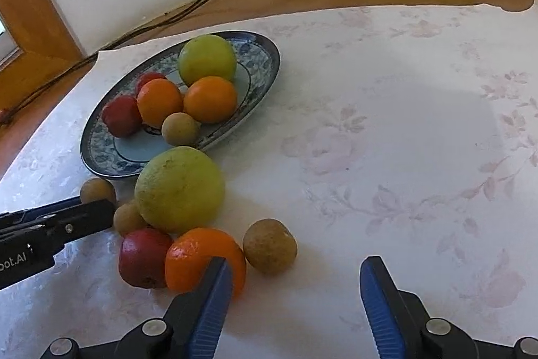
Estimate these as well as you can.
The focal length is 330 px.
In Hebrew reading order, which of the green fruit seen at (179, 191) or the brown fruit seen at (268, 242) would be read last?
the green fruit

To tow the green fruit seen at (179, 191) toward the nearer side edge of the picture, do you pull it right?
no

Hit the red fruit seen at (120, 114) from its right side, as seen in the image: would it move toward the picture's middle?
no

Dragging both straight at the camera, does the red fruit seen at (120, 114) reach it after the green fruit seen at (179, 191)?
yes

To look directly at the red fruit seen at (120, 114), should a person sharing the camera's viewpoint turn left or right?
left

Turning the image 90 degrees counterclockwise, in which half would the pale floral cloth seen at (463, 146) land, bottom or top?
top

